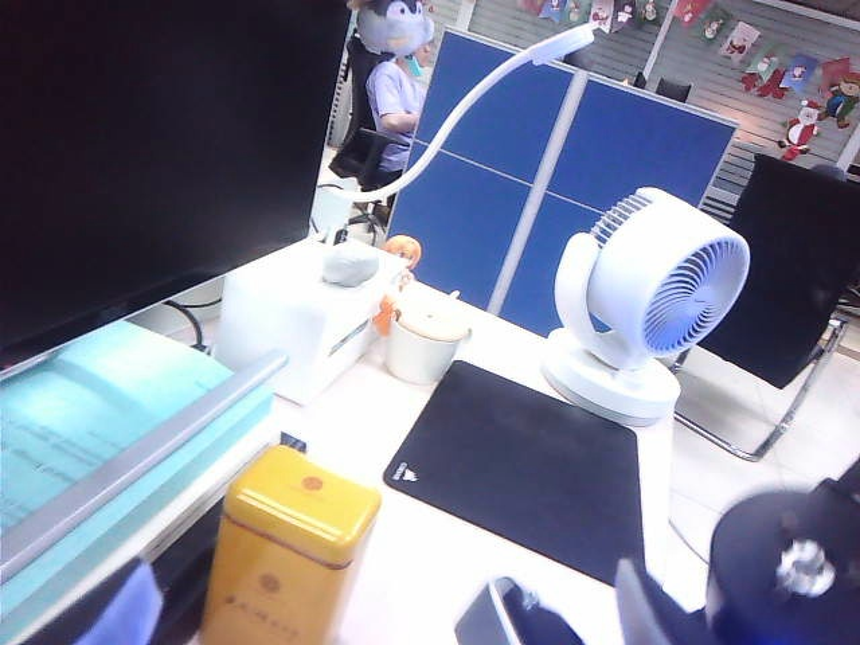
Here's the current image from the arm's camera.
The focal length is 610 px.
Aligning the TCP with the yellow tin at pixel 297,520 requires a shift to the left.
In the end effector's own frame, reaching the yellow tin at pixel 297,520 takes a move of 7.5 cm to the left, 18.9 cm down and 18.6 cm forward.
